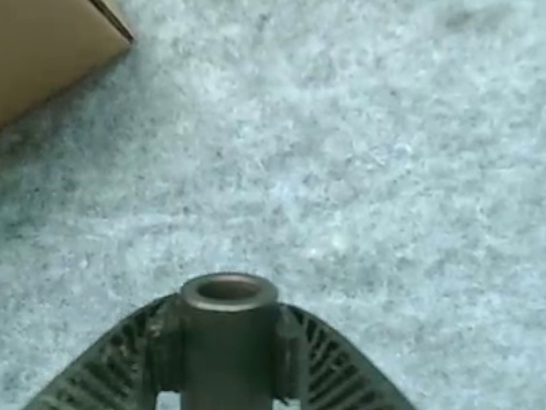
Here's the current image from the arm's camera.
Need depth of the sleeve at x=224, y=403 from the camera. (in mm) 111
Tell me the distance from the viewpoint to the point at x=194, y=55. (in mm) 168
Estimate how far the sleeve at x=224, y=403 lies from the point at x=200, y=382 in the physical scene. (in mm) 6
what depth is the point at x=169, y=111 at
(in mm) 167
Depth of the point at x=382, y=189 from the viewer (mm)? 152
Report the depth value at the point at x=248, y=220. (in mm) 157
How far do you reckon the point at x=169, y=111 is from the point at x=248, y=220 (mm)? 38
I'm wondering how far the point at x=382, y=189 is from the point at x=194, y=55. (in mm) 64
